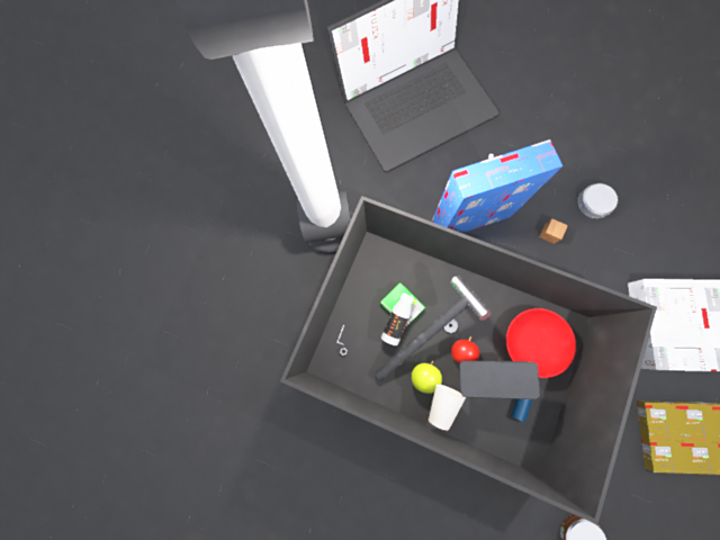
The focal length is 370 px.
From the camera's point of view, which is nearer: the point at (462, 286) or the laptop at (407, 78)? Answer in a sentence. The point at (462, 286) is closer to the camera.
What's the distance from my viewpoint to the box at (495, 187), in cm? Tell me briefly. 69.6cm.
distance from camera to the point at (465, 257), in cm? Answer in a sentence. Its depth is about 85.6cm.
Work out how far the bottle at (397, 320) is from the camera's viewpoint. I need it in cm. Tell me briefly. About 87.0cm from the camera.
How far do you reckon the box at (495, 187) is from the laptop at (407, 78), in cm? Tell me briefly. Approximately 54.4cm.
Tell me the distance between the camera and the bowl at (541, 341). I need it in cm. Tell me briefly. About 90.3cm.
Tell me which of the point at (330, 56) and the point at (595, 188) sits nearer to the lens. Tell me briefly. Should be the point at (595, 188).
